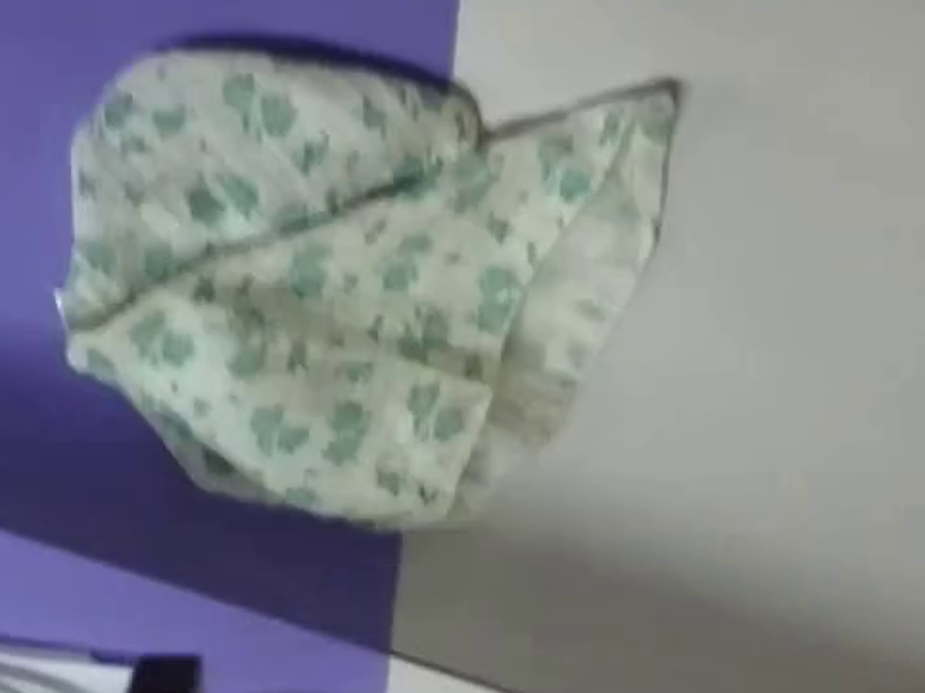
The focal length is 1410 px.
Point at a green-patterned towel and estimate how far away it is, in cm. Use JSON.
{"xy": [355, 267], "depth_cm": 50.7}
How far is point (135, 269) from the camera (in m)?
0.493
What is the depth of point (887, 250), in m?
0.521
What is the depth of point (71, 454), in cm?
58.3
